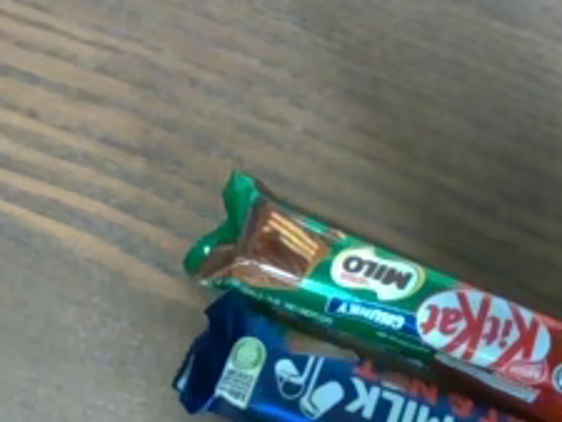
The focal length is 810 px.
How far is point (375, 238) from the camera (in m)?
0.264
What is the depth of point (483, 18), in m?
0.297
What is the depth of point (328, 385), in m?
0.229
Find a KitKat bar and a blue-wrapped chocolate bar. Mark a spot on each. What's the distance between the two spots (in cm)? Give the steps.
KitKat bar: pixel (553, 370), depth: about 23.7 cm
Blue-wrapped chocolate bar: pixel (363, 413), depth: about 22.8 cm
Difference across the image: about 5.7 cm
Depth difference = 23.7 - 22.8 = 0.9 cm
Straight-line distance = sqrt(difference across the image^2 + depth difference^2) = sqrt(5.7^2 + 0.9^2) = 5.8 cm
